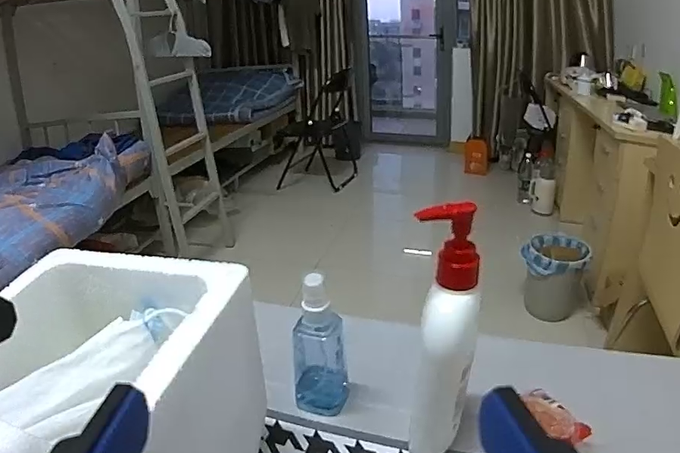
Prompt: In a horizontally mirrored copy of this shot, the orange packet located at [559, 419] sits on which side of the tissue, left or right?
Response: Left

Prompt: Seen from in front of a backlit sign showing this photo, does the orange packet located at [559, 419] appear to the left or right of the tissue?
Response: Right

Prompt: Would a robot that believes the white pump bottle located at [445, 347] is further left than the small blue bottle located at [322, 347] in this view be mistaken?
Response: Yes

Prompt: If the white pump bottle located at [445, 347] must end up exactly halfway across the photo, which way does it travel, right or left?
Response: Left

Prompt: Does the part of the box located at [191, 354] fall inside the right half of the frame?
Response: No

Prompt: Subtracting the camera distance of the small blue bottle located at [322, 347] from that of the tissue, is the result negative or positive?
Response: Negative

